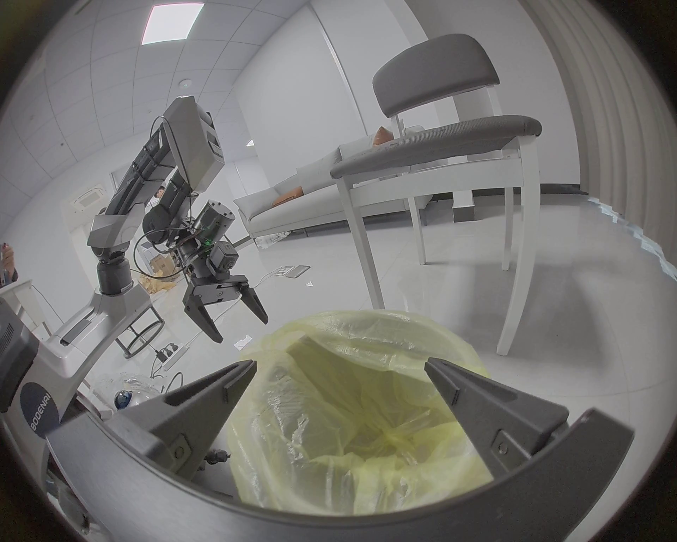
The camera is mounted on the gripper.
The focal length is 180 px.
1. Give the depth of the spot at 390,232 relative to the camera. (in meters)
The distance from the camera to the spot at 390,232 is 1.25 m.
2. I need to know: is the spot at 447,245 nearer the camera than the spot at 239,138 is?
yes
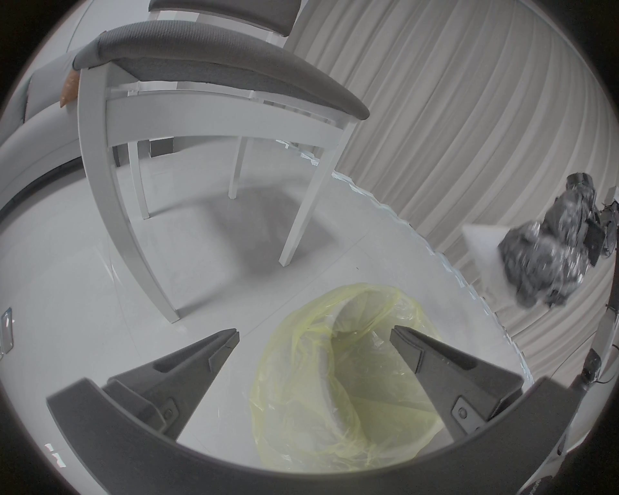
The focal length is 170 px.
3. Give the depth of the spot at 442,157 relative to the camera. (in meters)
The distance from the camera to the spot at 442,157 is 0.84 m.
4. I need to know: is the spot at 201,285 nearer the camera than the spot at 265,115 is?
no
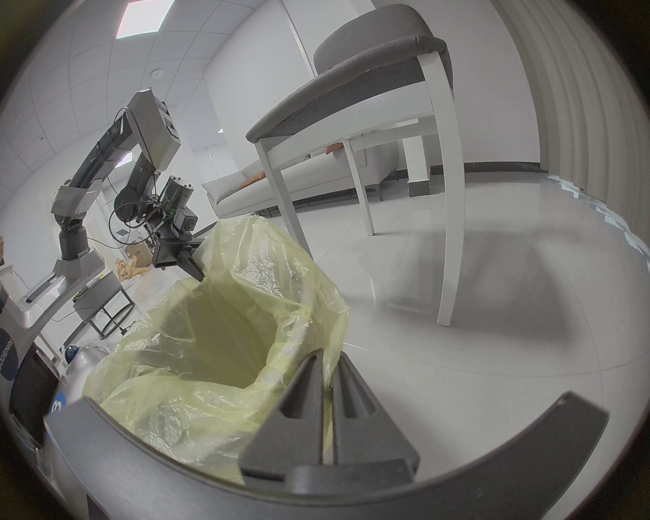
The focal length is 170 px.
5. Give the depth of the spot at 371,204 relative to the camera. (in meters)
The distance from the camera to the spot at 371,204 is 1.11 m.
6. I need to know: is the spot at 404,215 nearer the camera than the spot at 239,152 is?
yes
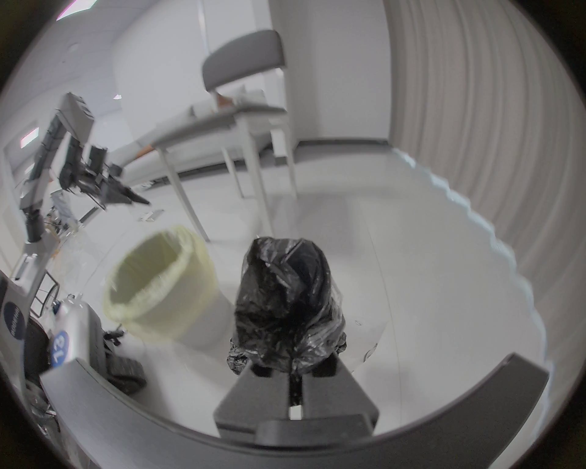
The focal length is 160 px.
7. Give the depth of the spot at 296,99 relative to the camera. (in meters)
The distance from the camera to the spot at 296,99 is 1.38 m.
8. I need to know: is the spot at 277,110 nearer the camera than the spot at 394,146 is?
yes
